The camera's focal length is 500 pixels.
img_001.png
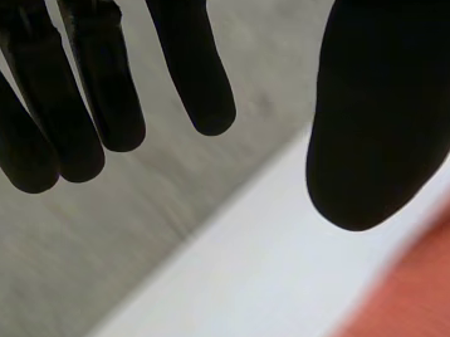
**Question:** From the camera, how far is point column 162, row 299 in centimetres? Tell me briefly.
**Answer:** Depth: 53.7 cm.

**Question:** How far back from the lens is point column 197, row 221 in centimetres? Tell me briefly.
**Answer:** 68.3 cm, roughly.

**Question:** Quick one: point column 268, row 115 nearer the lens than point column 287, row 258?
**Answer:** No.

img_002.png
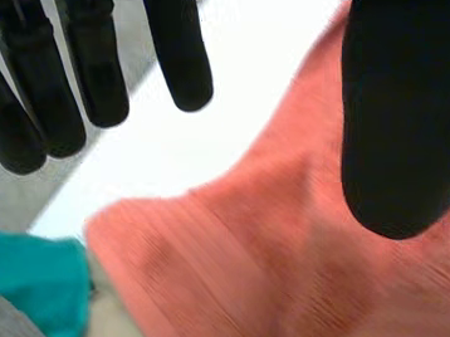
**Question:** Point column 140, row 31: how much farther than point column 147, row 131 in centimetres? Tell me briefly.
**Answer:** Point column 140, row 31 is 9.8 cm farther back.

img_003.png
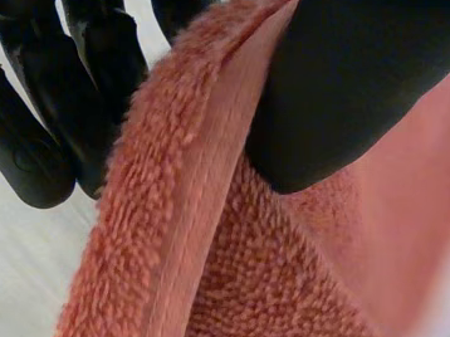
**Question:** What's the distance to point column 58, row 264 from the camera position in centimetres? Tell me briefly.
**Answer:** Its depth is about 61.9 cm.

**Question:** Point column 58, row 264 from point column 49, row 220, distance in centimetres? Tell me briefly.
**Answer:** Just about 5.9 cm.

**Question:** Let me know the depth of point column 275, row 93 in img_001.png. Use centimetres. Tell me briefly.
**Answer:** The depth is 76.0 cm.

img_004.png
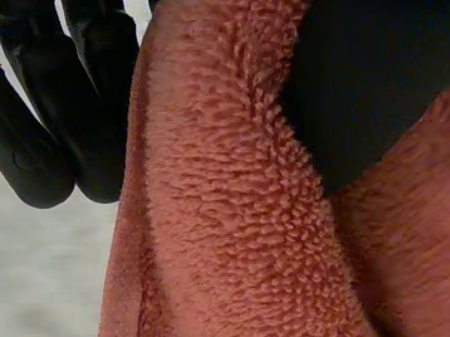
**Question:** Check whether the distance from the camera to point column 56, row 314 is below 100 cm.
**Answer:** Yes.

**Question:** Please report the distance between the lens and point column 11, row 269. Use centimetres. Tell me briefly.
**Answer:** That's 55.7 cm.

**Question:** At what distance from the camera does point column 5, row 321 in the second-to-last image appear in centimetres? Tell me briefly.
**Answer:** The depth is 58.2 cm.

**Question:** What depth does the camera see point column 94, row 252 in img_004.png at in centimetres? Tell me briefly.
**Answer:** 62.1 cm, roughly.

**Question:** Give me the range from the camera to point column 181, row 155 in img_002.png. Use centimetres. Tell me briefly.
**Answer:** Its depth is about 52.1 cm.

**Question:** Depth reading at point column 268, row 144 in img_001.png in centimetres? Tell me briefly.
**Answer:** 75.0 cm or so.

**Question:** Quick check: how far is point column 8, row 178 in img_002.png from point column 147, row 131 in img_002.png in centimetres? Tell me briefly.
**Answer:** roughly 19.1 cm

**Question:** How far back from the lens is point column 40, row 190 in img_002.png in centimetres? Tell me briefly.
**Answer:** Its depth is about 62.8 cm.

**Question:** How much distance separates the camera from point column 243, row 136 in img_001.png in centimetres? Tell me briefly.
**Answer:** I'd say 72.7 cm.

